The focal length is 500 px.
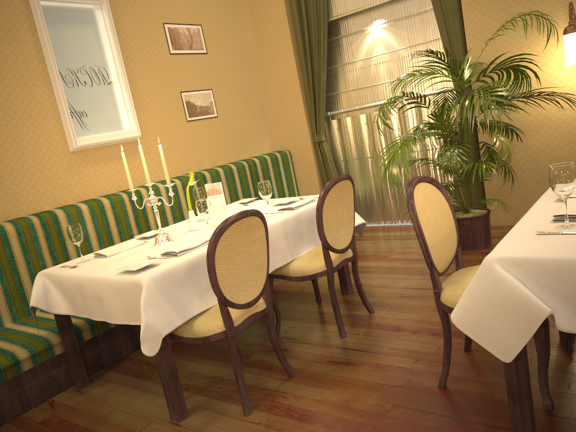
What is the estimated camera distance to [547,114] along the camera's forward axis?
423 centimetres

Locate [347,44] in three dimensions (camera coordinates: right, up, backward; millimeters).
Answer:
(643, 1857, -5408)

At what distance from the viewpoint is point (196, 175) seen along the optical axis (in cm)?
480

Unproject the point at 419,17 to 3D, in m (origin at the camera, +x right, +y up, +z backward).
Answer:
(1.28, 1.94, -4.88)

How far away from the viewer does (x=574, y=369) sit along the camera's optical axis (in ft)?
7.30

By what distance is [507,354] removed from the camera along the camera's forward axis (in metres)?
1.59

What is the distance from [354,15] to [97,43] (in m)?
2.62

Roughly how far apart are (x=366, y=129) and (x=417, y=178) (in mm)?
3310

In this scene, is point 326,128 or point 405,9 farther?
point 326,128

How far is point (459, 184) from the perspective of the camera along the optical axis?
157 inches

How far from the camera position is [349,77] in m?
5.50

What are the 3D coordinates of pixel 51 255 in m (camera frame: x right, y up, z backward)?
(-1.73, -0.29, -3.64)

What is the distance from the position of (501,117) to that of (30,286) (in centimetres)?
408

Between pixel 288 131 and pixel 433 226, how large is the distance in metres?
3.85

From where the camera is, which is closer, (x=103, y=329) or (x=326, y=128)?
(x=103, y=329)

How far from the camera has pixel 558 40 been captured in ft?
12.7

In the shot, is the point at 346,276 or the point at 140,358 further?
the point at 346,276

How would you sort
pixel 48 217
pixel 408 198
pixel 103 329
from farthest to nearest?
pixel 48 217 → pixel 103 329 → pixel 408 198

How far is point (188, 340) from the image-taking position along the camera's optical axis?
2.41 meters

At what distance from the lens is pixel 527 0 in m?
4.10

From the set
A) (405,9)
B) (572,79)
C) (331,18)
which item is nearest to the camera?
(572,79)

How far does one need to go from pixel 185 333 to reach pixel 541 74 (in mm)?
3611

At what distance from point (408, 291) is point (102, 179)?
264cm
